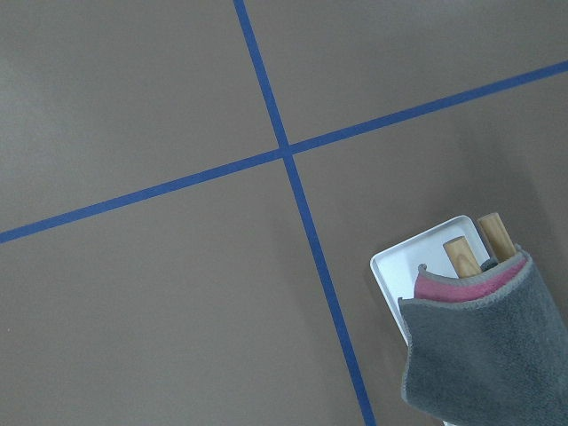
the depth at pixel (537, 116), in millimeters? Estimated at 408 millimeters.
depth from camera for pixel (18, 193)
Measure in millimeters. About 404 millimeters.
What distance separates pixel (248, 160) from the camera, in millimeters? 406 millimeters.
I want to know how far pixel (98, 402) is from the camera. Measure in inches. Looks like 15.3 inches.
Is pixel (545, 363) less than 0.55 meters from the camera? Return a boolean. True
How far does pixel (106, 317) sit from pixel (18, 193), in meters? Straight line: 0.151 meters.
